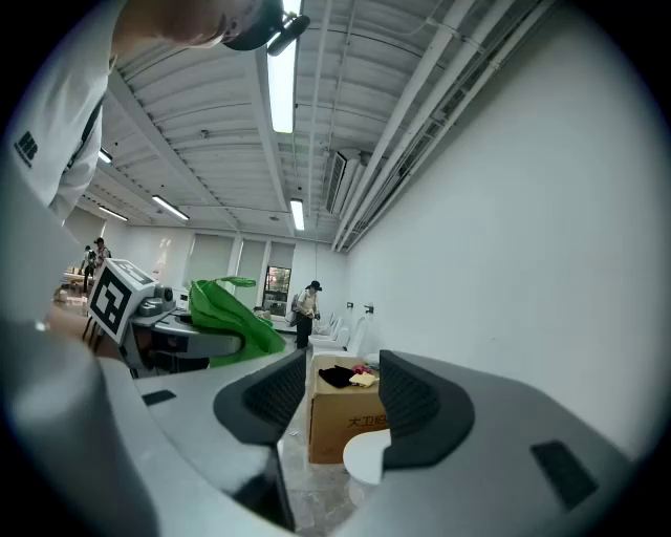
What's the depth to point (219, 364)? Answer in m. Looks like 0.15 meters.
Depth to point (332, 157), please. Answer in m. Around 1.82 meters.
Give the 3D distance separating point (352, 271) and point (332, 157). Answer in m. Looks like 2.45 meters.
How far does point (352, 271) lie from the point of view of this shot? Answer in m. 3.73 meters, roughly.
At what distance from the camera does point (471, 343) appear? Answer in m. I'd estimate 0.72 meters.
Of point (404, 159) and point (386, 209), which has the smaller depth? Point (404, 159) sits closer.
